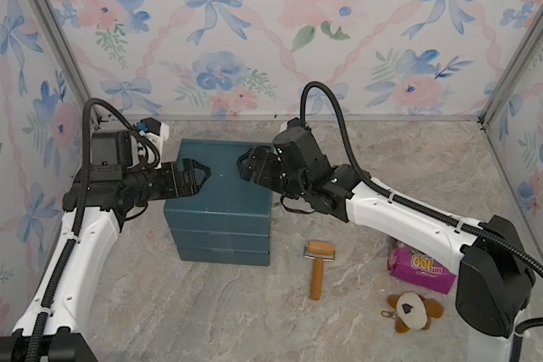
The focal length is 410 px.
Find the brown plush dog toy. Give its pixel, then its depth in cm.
(412, 312), 84.2 cm
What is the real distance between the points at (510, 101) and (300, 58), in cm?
61.8
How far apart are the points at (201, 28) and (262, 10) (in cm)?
16.3
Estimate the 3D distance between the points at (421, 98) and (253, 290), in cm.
75.2
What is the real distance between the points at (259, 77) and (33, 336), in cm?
89.6
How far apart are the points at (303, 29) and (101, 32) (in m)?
0.516
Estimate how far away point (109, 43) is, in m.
1.079
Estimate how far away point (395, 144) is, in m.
1.180
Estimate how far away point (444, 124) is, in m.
1.229
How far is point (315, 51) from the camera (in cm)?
109.9
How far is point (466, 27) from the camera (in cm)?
104.6
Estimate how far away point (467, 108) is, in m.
1.259
